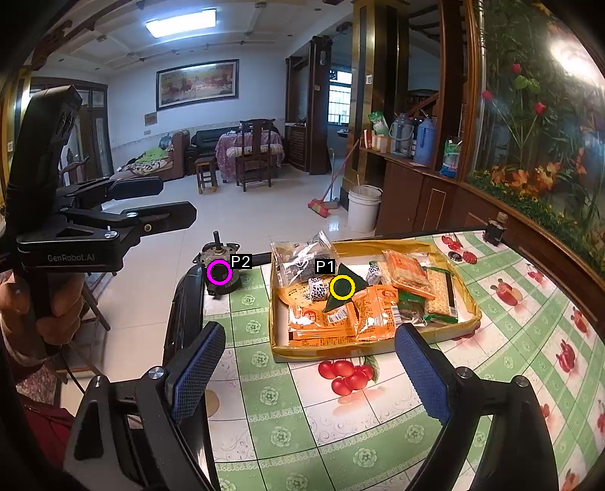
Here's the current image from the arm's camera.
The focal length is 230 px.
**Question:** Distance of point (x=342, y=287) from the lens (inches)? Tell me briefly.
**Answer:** About 12.2 in.

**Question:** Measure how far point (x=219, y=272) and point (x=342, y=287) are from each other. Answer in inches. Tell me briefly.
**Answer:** Roughly 6.8 in.

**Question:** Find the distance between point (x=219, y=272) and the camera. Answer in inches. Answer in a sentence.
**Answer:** The camera is 12.3 in from point (x=219, y=272).

